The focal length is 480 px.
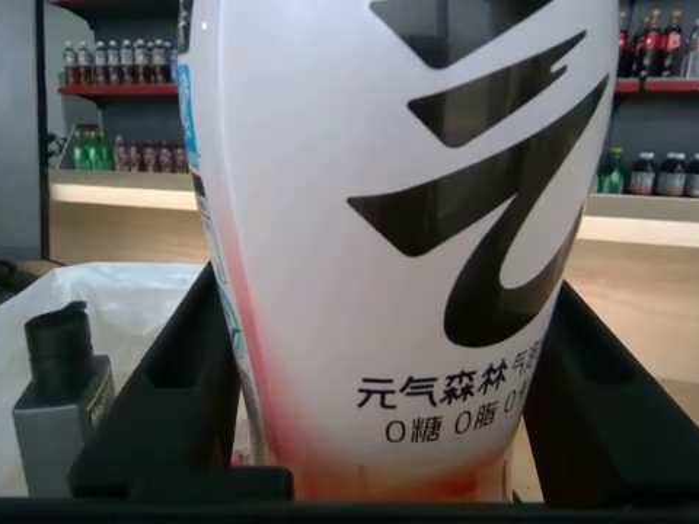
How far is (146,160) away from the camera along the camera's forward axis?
187.6cm

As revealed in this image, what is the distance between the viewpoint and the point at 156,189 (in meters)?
0.500

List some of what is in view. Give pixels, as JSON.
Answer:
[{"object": "bottle", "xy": [399, 219]}]

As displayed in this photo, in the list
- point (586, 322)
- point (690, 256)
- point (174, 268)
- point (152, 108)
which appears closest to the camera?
point (586, 322)

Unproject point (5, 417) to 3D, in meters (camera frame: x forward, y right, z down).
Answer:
(0.297, -0.219, 0.099)

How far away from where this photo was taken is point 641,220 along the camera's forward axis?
391 mm

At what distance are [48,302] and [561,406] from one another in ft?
1.156

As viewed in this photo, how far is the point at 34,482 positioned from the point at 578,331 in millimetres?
279

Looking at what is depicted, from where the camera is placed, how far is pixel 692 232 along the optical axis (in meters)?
0.378

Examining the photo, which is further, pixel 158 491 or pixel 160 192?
pixel 160 192

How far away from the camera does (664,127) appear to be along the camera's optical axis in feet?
5.518

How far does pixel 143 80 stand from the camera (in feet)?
5.878

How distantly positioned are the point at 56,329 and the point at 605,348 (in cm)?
25.5

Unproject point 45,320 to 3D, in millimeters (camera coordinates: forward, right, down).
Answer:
(245, -159, 31)

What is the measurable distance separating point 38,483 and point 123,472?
9.58 inches

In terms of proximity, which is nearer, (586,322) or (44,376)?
(586,322)

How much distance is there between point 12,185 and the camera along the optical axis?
503mm

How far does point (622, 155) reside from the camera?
1764 mm
